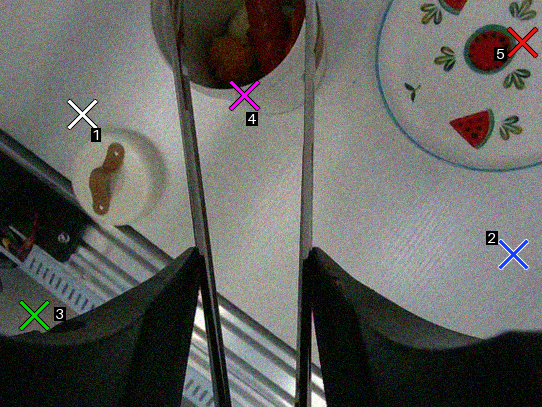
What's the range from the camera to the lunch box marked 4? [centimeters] 25.1
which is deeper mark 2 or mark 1 mark 1
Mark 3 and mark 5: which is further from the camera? mark 3
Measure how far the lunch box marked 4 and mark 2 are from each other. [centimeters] 29.4
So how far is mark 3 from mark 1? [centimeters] 27.5
